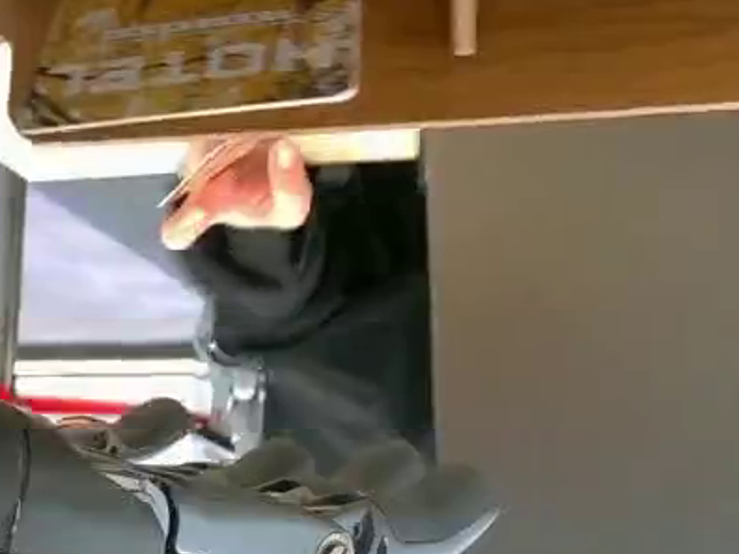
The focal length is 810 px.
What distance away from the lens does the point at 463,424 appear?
311 millimetres

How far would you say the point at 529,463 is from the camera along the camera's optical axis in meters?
0.304

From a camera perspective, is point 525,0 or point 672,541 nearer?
point 525,0

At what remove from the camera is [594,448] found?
1.003 feet

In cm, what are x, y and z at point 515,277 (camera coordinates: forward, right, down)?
(33.2, 5.8, 0.0)

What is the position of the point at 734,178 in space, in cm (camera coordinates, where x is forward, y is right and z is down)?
(34.2, 14.6, -4.0)

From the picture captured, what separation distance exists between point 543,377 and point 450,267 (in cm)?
5.7

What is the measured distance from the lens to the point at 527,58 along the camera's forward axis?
6.23 inches

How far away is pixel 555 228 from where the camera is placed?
0.339 meters

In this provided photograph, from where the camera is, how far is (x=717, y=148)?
34.7 cm

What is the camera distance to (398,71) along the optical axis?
0.522 ft

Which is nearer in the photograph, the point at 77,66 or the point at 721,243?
the point at 77,66

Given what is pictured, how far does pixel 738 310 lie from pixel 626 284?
1.62 inches

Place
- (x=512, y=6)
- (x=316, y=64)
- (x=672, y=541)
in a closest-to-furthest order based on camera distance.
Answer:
(x=316, y=64) < (x=512, y=6) < (x=672, y=541)

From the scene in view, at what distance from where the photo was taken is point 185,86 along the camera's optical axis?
0.121 meters

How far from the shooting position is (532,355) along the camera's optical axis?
320mm

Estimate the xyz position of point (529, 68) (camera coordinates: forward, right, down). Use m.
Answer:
(0.158, 0.030, -0.040)

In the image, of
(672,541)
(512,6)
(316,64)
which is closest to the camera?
(316,64)

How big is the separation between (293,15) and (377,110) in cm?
3.2

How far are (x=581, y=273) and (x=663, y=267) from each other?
0.031 metres

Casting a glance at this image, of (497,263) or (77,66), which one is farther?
(497,263)

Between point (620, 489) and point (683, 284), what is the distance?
84 mm

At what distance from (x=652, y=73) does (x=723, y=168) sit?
208 mm
